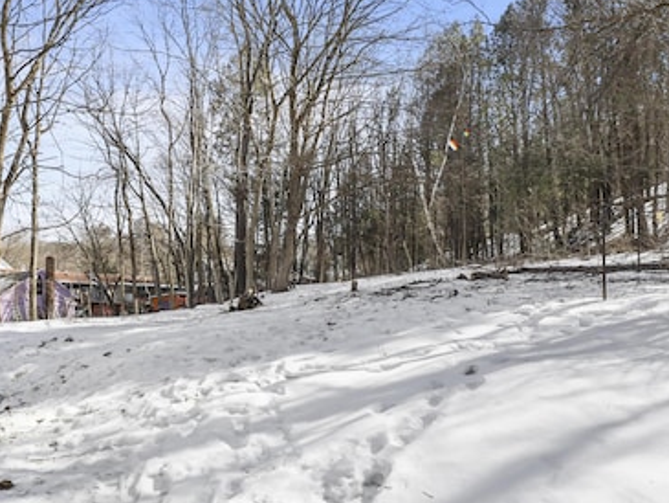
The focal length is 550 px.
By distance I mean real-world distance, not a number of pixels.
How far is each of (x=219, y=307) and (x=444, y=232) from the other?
1802cm

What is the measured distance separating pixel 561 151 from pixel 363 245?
11.4m

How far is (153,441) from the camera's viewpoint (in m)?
3.35

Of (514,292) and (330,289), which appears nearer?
(514,292)

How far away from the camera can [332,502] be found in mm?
2409

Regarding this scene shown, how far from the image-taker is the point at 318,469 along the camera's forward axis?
106 inches

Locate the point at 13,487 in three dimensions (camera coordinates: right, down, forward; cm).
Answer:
(-177, 130, 287)

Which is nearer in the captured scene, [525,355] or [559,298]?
[525,355]

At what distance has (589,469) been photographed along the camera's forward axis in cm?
224

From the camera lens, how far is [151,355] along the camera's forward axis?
17.8ft

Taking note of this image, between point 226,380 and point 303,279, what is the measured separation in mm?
22987

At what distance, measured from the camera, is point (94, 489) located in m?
2.84

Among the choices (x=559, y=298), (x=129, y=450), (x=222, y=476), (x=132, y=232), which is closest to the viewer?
(x=222, y=476)

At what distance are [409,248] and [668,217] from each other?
24.3 metres

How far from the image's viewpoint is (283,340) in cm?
542

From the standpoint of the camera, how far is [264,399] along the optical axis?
373 centimetres

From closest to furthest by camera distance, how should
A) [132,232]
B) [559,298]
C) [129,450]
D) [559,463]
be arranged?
[559,463] < [129,450] < [559,298] < [132,232]

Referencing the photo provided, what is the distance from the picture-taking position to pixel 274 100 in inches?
510

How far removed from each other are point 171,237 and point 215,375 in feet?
60.3

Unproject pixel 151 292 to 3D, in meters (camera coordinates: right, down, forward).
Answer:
(-11.68, 2.65, 34.14)

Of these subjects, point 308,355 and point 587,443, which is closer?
point 587,443

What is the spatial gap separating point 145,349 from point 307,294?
4.94 metres

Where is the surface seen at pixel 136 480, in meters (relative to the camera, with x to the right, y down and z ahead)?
(-1.08, 1.24, 2.87)
